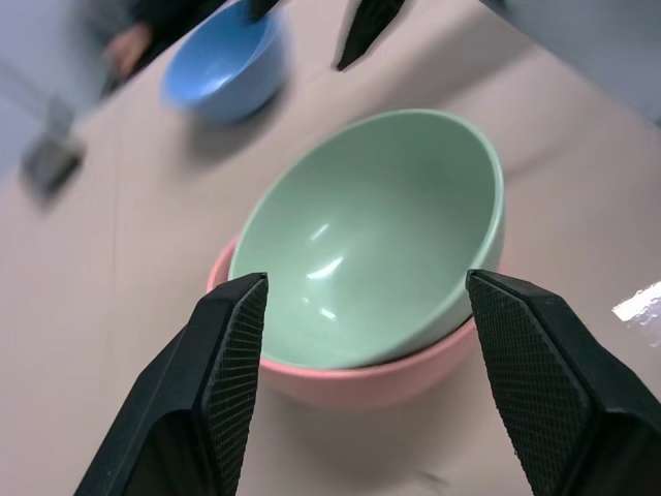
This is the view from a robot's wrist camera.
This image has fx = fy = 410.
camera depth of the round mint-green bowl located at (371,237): 9.0 inches
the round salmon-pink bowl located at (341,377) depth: 5.4 inches
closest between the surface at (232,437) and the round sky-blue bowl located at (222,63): the surface at (232,437)
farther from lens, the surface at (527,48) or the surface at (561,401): the surface at (527,48)
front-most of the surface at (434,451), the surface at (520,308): the surface at (520,308)
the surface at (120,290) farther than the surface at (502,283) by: 10.7 inches
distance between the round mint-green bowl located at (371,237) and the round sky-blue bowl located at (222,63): 12.5 inches
